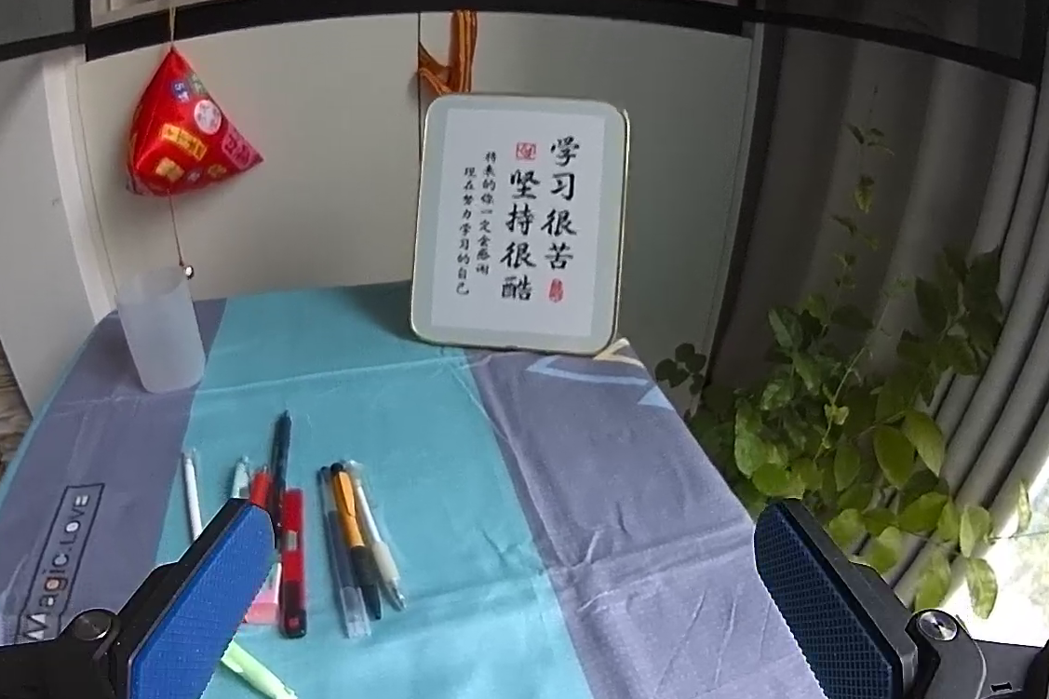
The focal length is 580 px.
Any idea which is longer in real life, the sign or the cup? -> the sign
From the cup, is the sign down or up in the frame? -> up
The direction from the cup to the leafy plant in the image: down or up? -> down
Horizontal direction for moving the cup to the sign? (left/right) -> right
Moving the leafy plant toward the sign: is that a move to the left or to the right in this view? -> left
